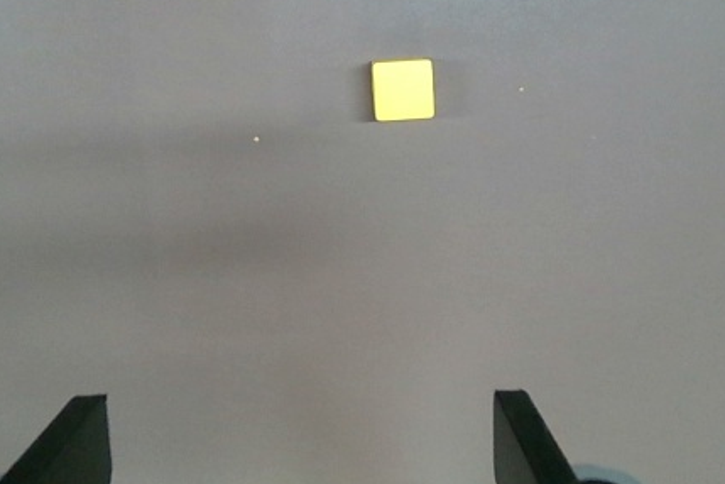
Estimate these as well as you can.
Is the width of the yellow block above 3 centimeters?
Yes.
Need depth of the yellow block from the camera. Tell me briefly.
Estimated at 55.6 centimeters.
